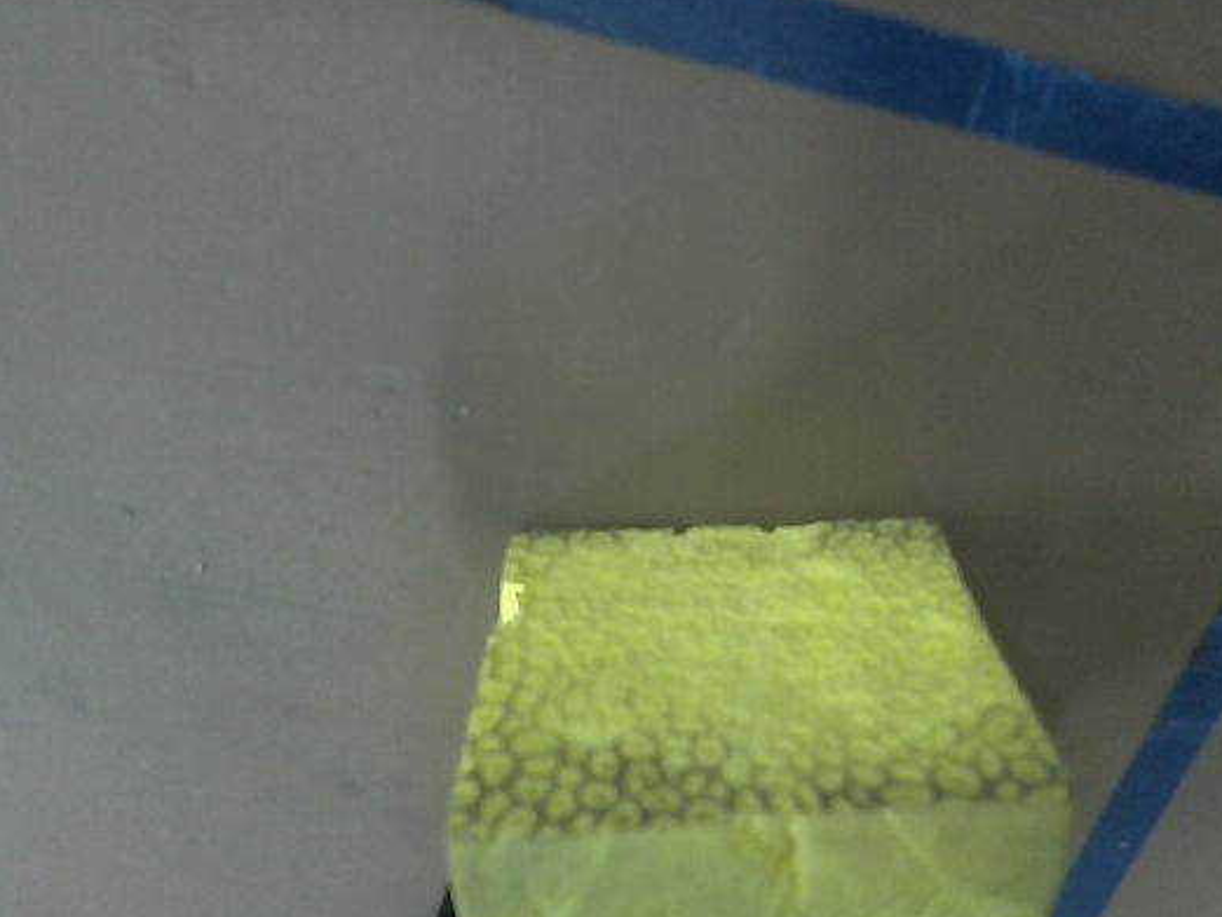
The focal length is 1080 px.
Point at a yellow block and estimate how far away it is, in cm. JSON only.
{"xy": [756, 805], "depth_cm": 10.4}
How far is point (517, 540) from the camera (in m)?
0.147
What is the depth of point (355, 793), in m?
0.175
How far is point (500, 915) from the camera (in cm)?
10.8
